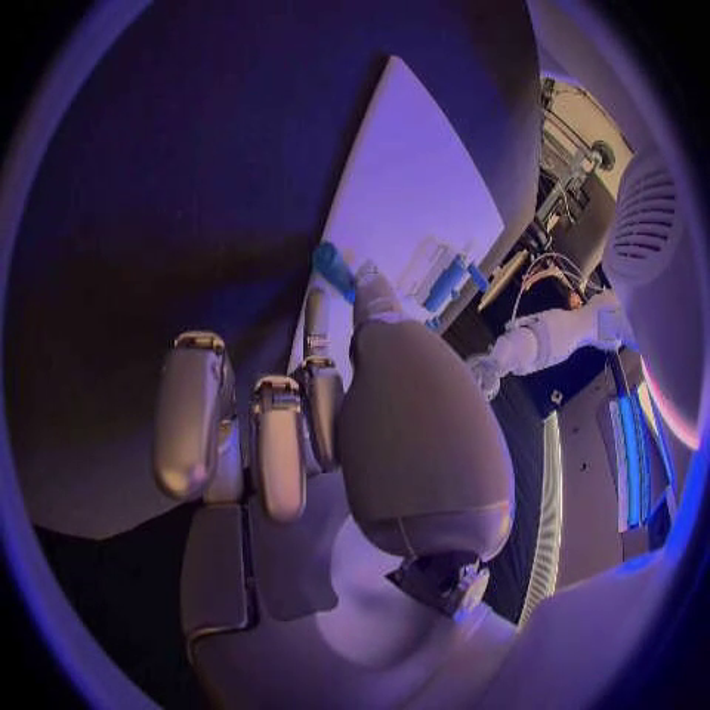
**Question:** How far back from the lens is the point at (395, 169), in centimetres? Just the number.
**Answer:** 9.4

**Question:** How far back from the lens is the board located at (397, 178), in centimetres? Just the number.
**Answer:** 9.8

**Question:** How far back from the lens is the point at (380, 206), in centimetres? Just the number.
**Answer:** 10.8

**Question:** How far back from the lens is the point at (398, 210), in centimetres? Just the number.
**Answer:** 11.9

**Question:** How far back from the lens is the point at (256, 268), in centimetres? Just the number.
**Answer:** 9.4

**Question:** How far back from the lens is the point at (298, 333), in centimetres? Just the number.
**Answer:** 15.5

